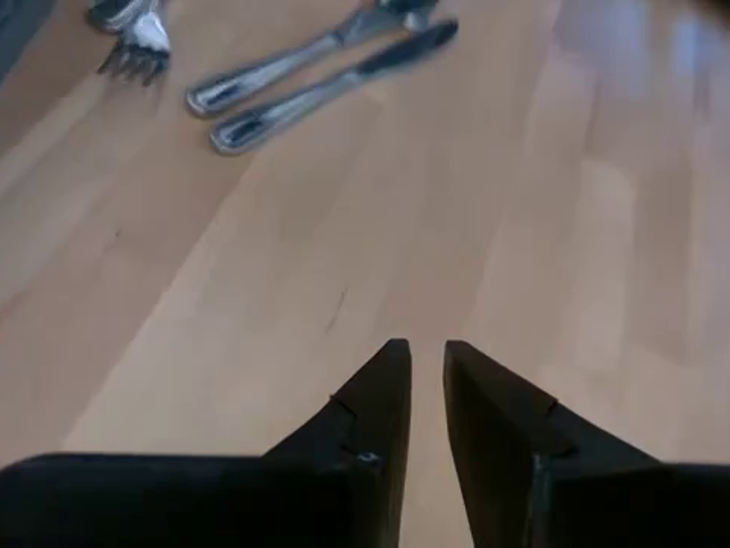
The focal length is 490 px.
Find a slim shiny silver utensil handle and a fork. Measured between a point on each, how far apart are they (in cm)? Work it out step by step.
Slim shiny silver utensil handle: at (231, 86), depth ≈ 27.3 cm
Fork: at (137, 58), depth ≈ 26.4 cm
Offset across the image ≈ 5.0 cm
Depth offset = 27.3 - 26.4 = 0.9 cm
Distance = √(offset across the image² + depth offset²) = √(5.0² + 0.9²) = 5.1 cm
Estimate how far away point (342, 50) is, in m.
0.314
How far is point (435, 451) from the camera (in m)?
0.229
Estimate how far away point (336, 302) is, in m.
0.244
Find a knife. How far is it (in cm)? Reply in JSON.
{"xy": [268, 119], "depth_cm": 27.1}
